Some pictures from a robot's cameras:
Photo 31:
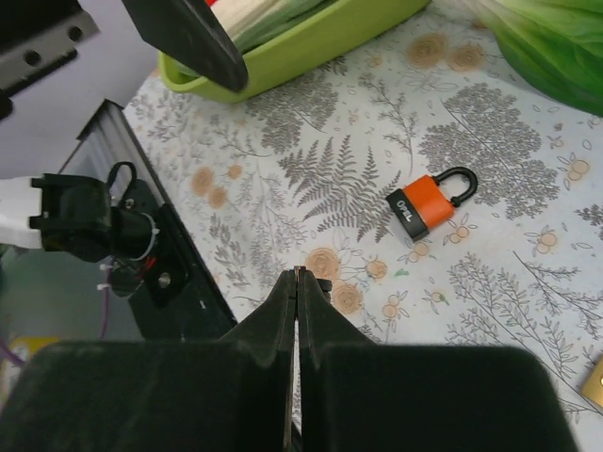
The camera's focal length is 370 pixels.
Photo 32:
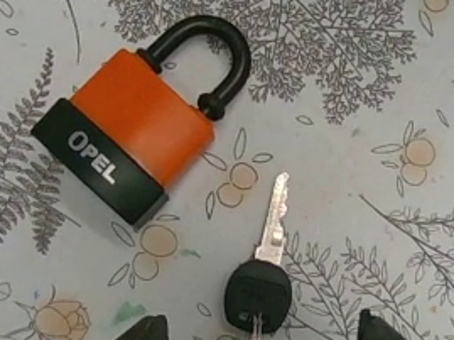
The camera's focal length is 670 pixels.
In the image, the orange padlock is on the left.
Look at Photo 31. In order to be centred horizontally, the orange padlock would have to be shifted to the left.
